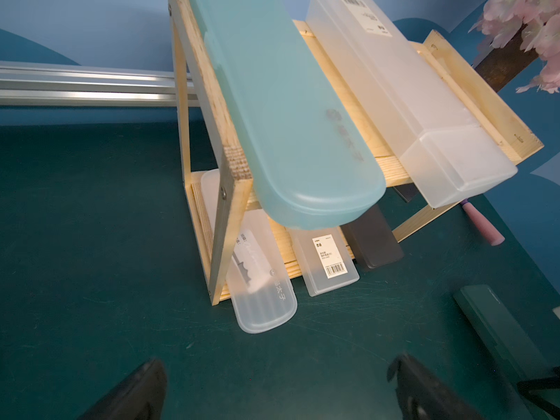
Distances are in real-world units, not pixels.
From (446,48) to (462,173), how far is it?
226 mm

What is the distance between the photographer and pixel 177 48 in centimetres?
19.7

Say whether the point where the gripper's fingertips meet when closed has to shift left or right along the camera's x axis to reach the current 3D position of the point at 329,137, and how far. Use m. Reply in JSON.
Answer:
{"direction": "right", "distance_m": 0.025}

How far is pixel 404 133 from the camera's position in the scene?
15.8 cm

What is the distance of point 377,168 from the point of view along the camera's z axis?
124 millimetres

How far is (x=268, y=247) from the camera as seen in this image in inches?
11.58

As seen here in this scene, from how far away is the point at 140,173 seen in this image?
1.109 feet

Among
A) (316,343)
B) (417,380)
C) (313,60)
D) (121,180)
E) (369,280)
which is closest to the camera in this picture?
(417,380)

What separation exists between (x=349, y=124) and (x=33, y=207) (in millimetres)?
362

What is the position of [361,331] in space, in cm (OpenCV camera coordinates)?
(11.5, 16.0, 32.0)

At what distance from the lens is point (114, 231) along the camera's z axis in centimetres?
29.0

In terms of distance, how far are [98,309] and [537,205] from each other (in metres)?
0.826

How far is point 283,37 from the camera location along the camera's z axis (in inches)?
6.05

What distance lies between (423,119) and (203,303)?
27.5cm

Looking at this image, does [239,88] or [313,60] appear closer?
[239,88]

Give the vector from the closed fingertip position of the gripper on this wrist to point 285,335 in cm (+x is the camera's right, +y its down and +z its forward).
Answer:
(0.7, 9.4, 19.7)

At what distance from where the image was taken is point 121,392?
0.231ft

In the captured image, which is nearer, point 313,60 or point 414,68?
point 313,60

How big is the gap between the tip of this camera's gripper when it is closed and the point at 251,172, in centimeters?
7.3

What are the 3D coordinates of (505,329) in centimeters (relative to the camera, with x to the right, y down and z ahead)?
(36.7, 18.2, 36.9)

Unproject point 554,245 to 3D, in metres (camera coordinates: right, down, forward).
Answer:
(0.594, 0.071, 0.501)

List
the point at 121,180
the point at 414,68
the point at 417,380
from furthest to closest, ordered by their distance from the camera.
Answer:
the point at 121,180 > the point at 414,68 > the point at 417,380

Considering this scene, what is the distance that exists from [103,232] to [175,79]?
0.193 meters

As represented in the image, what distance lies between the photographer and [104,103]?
296mm

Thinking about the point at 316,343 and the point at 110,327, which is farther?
the point at 316,343

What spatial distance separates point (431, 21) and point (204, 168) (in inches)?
19.13

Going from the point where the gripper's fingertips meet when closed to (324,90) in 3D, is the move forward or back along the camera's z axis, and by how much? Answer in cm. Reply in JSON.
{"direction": "forward", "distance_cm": 4.7}
